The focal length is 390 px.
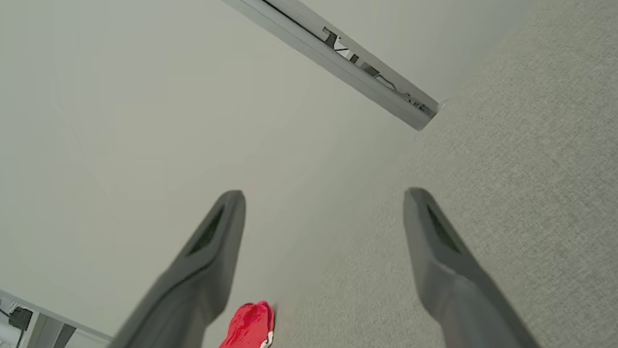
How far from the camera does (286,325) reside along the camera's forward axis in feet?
1.574

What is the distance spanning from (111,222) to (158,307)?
91.1 centimetres

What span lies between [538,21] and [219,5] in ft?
1.598

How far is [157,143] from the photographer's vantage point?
0.777m

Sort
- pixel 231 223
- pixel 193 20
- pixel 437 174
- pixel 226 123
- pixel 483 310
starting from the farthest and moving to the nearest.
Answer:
1. pixel 226 123
2. pixel 193 20
3. pixel 437 174
4. pixel 231 223
5. pixel 483 310

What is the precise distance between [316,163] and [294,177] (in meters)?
0.057

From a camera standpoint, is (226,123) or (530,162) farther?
(226,123)

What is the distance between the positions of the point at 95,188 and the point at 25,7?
0.369 metres

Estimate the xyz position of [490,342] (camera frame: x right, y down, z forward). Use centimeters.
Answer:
(3.0, 2.8, 6.8)

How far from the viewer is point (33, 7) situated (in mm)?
633

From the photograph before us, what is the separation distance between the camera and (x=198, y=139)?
2.524 ft

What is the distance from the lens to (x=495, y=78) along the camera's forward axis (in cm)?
34.7

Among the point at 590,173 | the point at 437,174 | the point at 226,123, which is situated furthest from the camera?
the point at 226,123

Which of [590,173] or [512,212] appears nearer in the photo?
[590,173]

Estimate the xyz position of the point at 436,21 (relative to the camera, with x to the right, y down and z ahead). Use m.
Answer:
(0.214, -0.253, 0.634)

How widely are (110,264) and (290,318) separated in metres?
0.647

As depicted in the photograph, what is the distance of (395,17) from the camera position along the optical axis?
635 mm

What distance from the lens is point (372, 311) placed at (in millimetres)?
323

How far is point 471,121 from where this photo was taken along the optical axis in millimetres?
341

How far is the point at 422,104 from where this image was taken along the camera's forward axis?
718mm

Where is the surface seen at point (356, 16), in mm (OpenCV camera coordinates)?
(80, -264, 640)

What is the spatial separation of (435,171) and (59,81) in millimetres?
685

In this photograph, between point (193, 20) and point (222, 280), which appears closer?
point (222, 280)
